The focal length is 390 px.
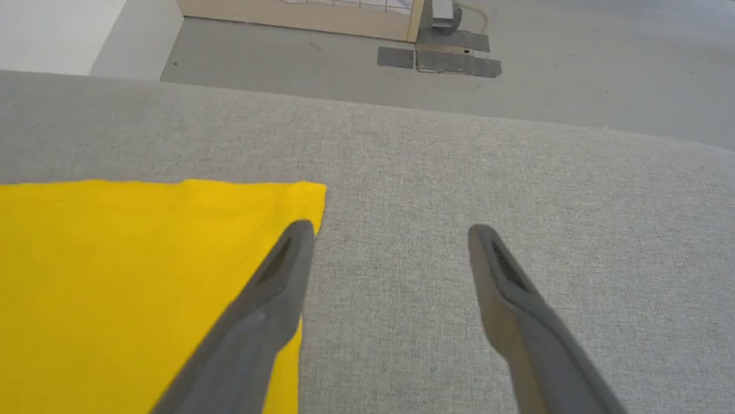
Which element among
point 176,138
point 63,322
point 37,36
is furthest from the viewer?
point 37,36

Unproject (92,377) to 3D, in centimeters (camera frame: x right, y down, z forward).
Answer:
(-13.8, 8.6, 19.7)

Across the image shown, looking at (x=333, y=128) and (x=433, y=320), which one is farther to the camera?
(x=333, y=128)

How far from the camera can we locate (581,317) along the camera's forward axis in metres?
0.228

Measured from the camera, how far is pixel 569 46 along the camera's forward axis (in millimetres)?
786

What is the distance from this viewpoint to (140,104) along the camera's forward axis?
0.899ft

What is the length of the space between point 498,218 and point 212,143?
0.193 m

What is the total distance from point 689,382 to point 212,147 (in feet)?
1.060

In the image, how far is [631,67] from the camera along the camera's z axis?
2.538ft

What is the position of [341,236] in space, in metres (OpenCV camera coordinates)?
(-0.015, 0.017, 0.237)

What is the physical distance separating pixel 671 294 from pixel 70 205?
0.374m

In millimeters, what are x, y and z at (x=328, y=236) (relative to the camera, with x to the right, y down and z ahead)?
(-23, 17, 237)

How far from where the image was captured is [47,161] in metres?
0.248

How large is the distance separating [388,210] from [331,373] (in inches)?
3.90

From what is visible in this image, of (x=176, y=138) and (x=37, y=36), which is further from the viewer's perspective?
(x=37, y=36)

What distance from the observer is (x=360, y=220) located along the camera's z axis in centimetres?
24.2

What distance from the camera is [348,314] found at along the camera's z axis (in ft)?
0.717

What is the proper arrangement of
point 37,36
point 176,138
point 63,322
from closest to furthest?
1. point 63,322
2. point 176,138
3. point 37,36

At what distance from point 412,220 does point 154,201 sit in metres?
0.158

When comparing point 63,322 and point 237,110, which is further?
point 237,110

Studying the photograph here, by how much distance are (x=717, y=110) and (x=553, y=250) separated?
0.798 m

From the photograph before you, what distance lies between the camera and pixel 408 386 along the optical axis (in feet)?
0.675

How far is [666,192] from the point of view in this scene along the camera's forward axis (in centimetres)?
27.3
